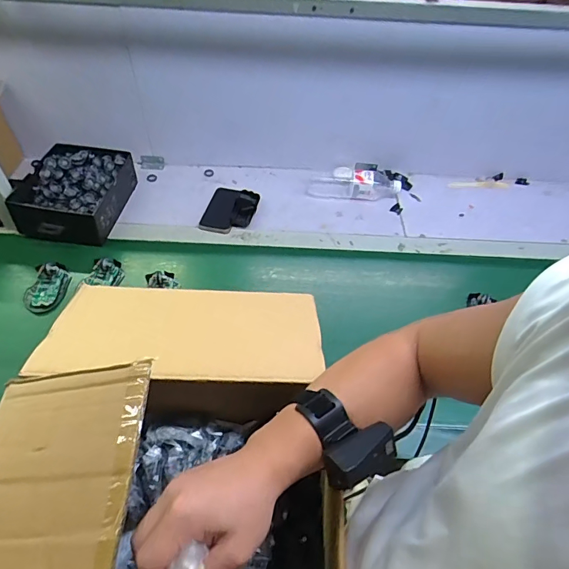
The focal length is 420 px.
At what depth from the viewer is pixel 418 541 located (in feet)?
1.039

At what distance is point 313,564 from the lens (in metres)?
0.445

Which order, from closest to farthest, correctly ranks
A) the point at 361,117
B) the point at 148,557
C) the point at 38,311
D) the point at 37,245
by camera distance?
the point at 148,557
the point at 38,311
the point at 37,245
the point at 361,117

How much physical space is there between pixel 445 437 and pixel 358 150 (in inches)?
27.79

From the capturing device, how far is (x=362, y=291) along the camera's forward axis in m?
0.863

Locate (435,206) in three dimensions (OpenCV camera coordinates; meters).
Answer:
(0.364, -0.187, 1.020)

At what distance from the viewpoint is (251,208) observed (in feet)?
3.226

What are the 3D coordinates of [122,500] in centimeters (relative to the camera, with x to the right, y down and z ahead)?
(-13.0, 17.4, 34.0)

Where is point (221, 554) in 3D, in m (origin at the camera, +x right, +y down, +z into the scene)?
(-0.047, 0.202, 0.317)

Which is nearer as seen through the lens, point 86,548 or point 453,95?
point 86,548

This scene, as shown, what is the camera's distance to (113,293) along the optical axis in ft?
1.933

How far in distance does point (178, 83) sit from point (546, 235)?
91.9cm

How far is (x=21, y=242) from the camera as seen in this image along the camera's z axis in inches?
35.83

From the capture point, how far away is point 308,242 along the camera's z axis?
3.128ft

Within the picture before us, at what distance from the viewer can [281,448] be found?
1.203 ft

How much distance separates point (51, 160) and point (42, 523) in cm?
85.4

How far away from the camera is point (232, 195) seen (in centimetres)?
101.8

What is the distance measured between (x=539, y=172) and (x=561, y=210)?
12.2cm

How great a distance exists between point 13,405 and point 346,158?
90.7cm

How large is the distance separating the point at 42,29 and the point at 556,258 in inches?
47.51

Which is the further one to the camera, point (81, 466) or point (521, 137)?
point (521, 137)

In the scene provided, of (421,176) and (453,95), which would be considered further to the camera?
(421,176)

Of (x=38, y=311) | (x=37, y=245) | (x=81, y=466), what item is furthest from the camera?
(x=37, y=245)
